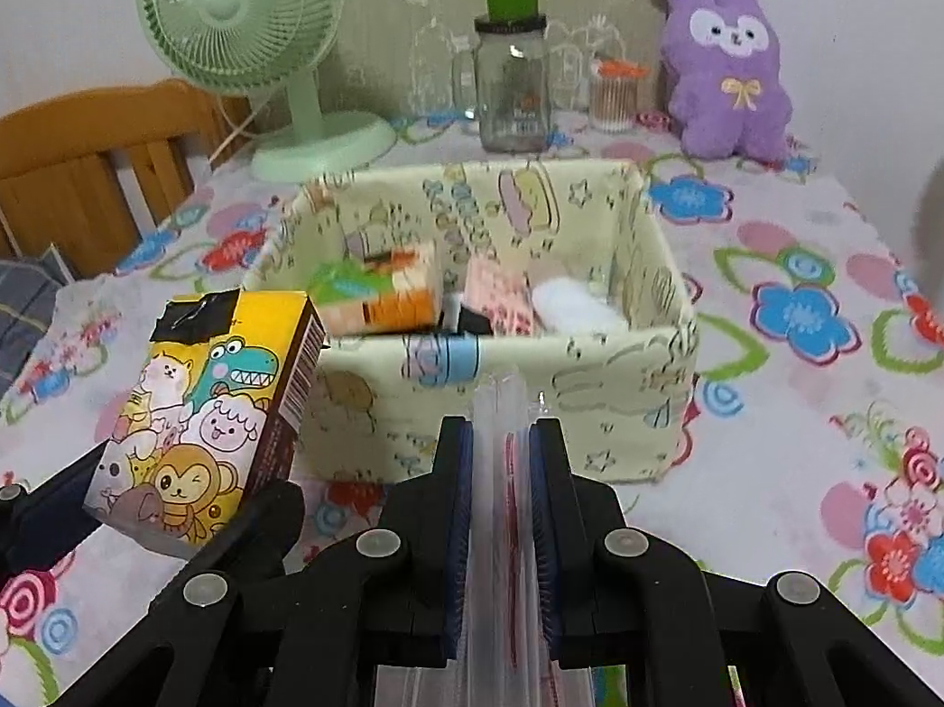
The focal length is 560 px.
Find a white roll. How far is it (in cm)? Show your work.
Pixel: (580, 306)
Opposite edges: (532, 306), (614, 306)
Apparent size = 614 - 532 = 82 px
True size ~ 4.4 cm
Depth = focal length * true size / apparent size = 560 * 4.4 / 82 = 30.0 cm
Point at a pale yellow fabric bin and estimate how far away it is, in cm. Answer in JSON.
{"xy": [594, 400], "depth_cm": 21.2}
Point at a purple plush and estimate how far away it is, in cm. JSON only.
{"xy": [729, 67], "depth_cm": 50.2}
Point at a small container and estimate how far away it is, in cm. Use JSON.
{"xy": [614, 96], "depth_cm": 57.5}
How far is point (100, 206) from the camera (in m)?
0.775
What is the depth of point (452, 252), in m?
0.341
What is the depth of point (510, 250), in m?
0.339
